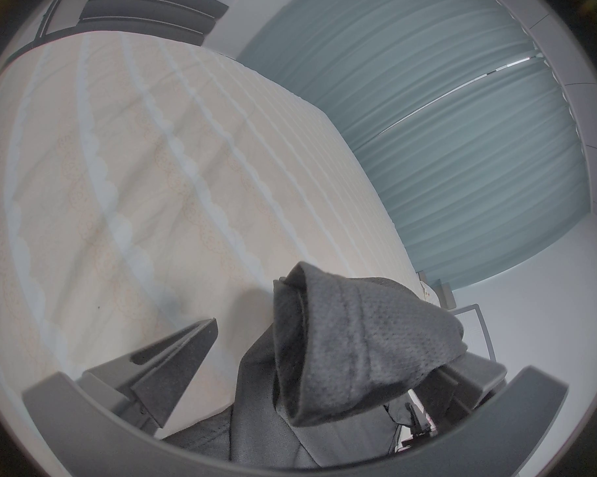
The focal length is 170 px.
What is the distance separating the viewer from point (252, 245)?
160 millimetres

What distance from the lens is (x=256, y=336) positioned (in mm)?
125

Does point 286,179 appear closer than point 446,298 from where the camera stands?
Yes

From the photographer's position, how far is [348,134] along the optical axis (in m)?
1.229

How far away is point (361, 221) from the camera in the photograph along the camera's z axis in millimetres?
459

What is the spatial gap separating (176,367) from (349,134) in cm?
155.5

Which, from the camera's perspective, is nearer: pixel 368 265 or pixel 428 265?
pixel 368 265

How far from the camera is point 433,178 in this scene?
3.578 feet

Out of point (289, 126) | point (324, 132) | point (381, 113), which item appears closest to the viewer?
point (289, 126)

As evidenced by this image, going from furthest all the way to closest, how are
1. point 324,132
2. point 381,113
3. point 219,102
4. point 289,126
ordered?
point 381,113
point 324,132
point 289,126
point 219,102

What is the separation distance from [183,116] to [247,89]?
0.243 meters

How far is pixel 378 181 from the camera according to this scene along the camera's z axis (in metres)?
1.303

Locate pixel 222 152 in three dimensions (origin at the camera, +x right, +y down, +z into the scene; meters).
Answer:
(-0.087, -0.100, 0.173)

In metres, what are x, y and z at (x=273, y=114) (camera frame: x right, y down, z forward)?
(-0.055, -0.278, 0.327)

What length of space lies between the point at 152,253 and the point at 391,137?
1525mm

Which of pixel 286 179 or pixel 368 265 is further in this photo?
pixel 368 265

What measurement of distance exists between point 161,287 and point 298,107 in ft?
2.338

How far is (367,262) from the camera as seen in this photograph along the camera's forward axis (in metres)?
0.372

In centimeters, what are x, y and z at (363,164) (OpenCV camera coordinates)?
(54.3, -61.1, 129.5)

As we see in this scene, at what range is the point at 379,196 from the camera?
1354mm

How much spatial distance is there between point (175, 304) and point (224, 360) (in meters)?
0.053

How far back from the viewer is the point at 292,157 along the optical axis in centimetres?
29.9

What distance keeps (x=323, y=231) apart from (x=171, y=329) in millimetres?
233
